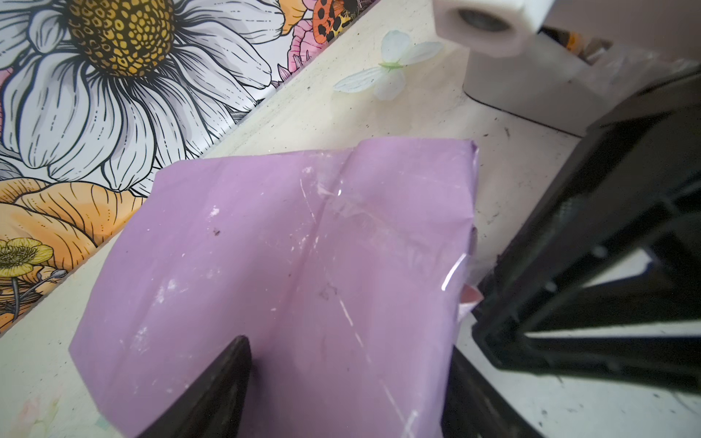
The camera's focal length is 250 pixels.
### Give me the range from the camera to the spot at x=179, y=18. Answer in a sentence.
The spot at x=179, y=18 lies at roughly 265 mm from the camera.

### What depth does the camera see the spot at x=214, y=101 at? Answer in a sentence.
The depth of the spot at x=214, y=101 is 329 mm.

### How far is the spot at x=583, y=396 from the spot at x=223, y=151? Answer in a sentence.
The spot at x=223, y=151 lies at a distance from the spot at x=583, y=396 of about 356 mm.

### How big is the depth gap between the spot at x=223, y=151 and the spot at x=399, y=248? Answer in a sentence.
The spot at x=223, y=151 is more remote from the camera than the spot at x=399, y=248 by 221 mm.

### Guess how far the spot at x=436, y=100 is from the lens. Answer in a sentence.
The spot at x=436, y=100 has a depth from the camera of 225 mm.

### Give me the depth of the spot at x=61, y=361. Answer in a sentence.
The range from the camera to the spot at x=61, y=361 is 237 mm.

